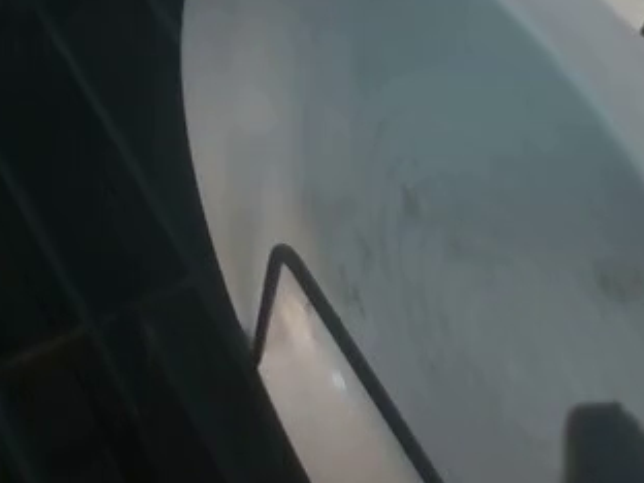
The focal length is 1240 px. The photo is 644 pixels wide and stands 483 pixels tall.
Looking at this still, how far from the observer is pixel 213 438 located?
31.9 centimetres

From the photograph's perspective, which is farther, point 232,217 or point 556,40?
point 232,217

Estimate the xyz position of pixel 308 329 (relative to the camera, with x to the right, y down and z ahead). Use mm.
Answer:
(-3, 22, 309)

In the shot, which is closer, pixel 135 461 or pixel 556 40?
pixel 556 40

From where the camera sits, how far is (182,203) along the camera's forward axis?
352mm

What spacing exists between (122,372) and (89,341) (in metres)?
0.013

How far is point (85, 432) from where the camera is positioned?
0.319 meters

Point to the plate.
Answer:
[477,217]

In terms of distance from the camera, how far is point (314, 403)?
1.024 ft

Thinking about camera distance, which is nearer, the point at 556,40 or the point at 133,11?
the point at 556,40

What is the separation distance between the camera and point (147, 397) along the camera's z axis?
323 millimetres

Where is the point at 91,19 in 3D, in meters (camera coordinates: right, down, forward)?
(-0.069, -0.067, 0.381)

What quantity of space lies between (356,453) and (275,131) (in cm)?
8.5

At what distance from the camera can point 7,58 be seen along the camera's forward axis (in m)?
0.375

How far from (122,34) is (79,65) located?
0.016 m

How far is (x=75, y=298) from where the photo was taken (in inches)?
13.25

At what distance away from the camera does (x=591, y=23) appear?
0.169 meters

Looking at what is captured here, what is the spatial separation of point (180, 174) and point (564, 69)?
20.7 cm
